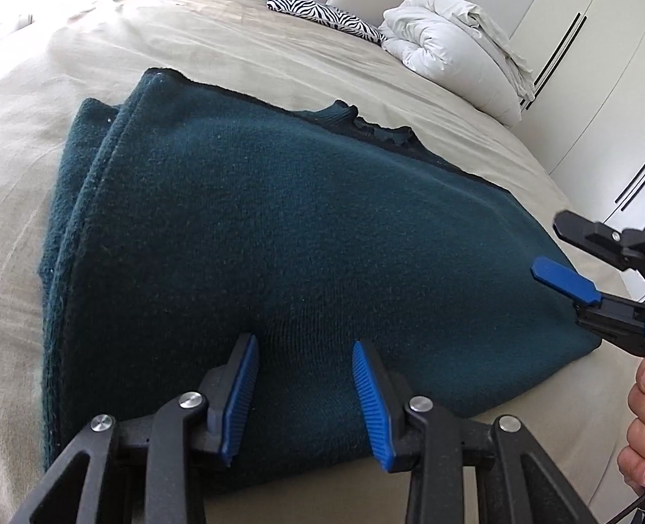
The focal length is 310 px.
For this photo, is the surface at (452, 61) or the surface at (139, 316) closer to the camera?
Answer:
The surface at (139, 316)
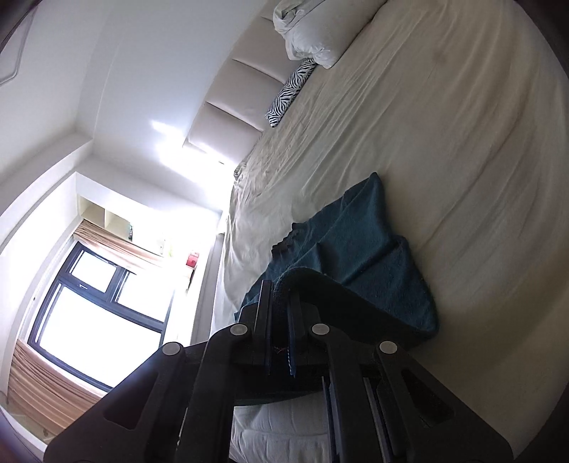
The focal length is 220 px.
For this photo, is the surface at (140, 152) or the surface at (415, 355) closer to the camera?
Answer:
The surface at (415, 355)
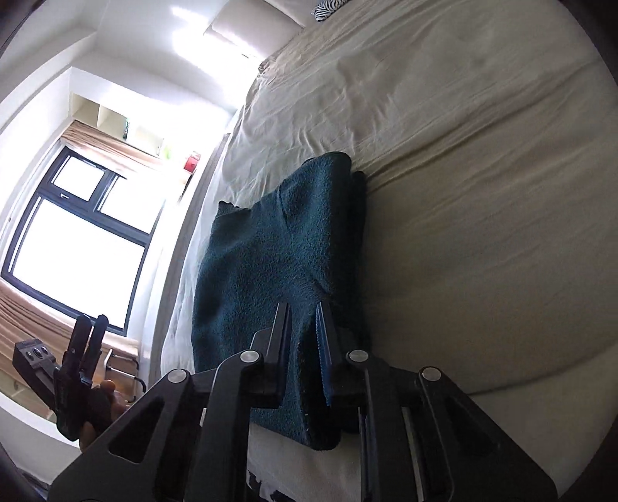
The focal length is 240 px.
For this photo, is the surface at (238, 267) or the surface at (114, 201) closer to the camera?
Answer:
The surface at (238, 267)
